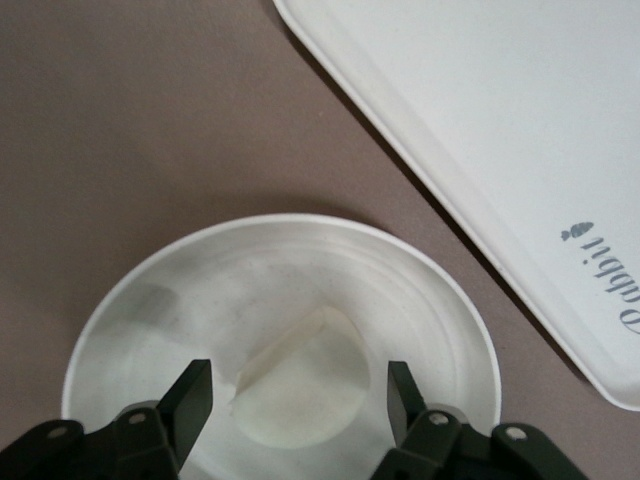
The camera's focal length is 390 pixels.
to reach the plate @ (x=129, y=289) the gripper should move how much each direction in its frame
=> left 6.8 cm; up 4.5 cm; back 0.5 cm
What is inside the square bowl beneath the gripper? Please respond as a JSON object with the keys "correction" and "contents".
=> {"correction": "The dish beneath the gripper is round, not square.", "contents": "a pale, rounded, folded item resembling a bun"}
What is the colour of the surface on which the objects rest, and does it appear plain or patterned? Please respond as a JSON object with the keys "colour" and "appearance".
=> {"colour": "brown", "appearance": "plain"}
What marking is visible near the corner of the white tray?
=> Grey lettering with a small motif
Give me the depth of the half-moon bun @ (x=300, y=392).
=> 19.5 cm
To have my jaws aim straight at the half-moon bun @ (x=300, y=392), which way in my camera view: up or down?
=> down
